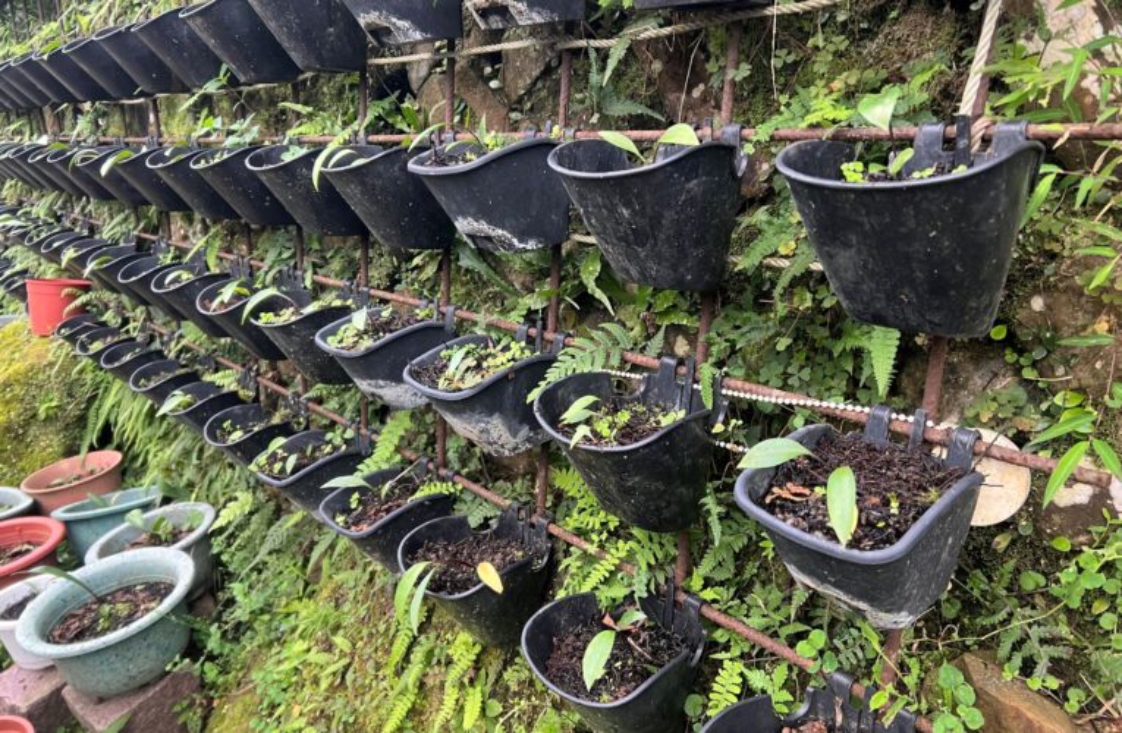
larger object among the hanging pot rim seen at 893,183 and the terracotta pot seen at 78,487? Answer in a sentence.

I think the terracotta pot.

Let's figure out how wide the blue glazed pot seen at 119,645 is. Answer in millimetres. Roughly is fine. Tell me briefly.

295 millimeters, roughly.

Along the viewing direction, how far away is the terracotta pot seen at 78,487 in millimetres? Roughly is fine. Tell me briefly.

Roughly 1933 millimeters from the viewpoint.

Depth estimate for the blue glazed pot seen at 119,645, please. Answer in millimetres. Roughly is fine. Tell me briefly.

Close to 1369 millimeters.

